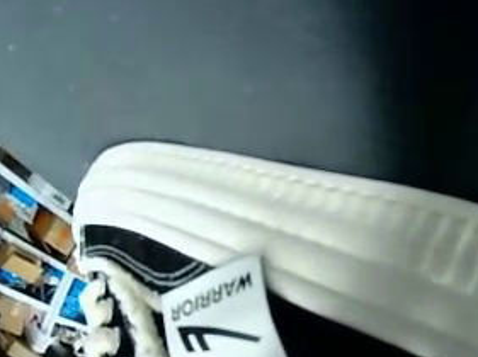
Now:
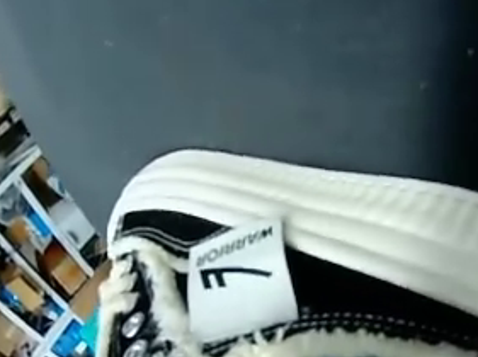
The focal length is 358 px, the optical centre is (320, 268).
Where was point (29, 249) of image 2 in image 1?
[18, 223]
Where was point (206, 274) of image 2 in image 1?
[185, 333]
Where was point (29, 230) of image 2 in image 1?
[14, 205]
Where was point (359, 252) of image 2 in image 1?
[356, 307]
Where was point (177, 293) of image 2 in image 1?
[160, 344]
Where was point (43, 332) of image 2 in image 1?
[48, 300]
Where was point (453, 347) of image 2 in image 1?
out of view
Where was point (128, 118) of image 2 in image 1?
[66, 121]
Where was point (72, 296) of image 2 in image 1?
[69, 256]
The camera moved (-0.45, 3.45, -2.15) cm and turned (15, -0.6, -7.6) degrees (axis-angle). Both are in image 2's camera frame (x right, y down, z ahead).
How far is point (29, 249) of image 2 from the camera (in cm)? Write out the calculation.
In image 1: (18, 223)
Lens distortion: too large to triangulate
Depth by eye ≈ 212.9 cm
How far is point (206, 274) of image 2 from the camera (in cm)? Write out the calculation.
In image 1: (185, 333)
Lens distortion: too large to triangulate
Depth by eye ≈ 10.8 cm
